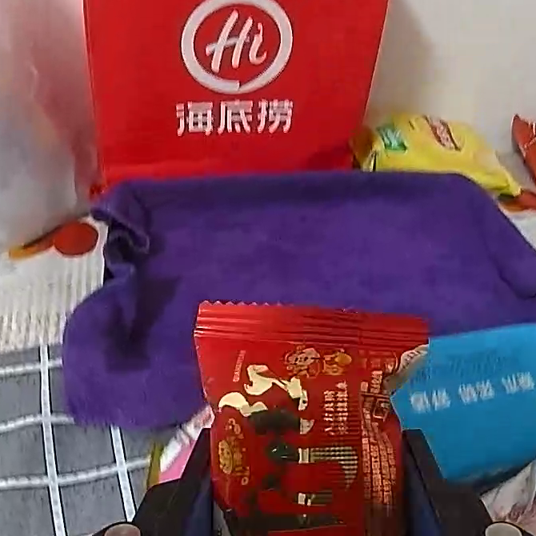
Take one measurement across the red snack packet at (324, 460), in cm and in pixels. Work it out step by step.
Physical span ≈ 3.9 cm
Opposite edges: (212, 455), (400, 464)
Span in the image = sqrt((400 - 212)^2 + (464 - 455)^2) = 188 px
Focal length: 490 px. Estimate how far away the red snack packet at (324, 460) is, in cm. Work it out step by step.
Depth = focal length * physical span / span in the image = 490 * 3.9 / 188 = 10.2 cm
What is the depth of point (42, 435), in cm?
25.3
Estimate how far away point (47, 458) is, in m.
0.246
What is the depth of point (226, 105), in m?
0.361
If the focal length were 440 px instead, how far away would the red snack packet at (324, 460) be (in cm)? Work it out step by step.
Depth = focal length * physical span / span in the image = 440 * 3.9 / 188 = 9.1 cm
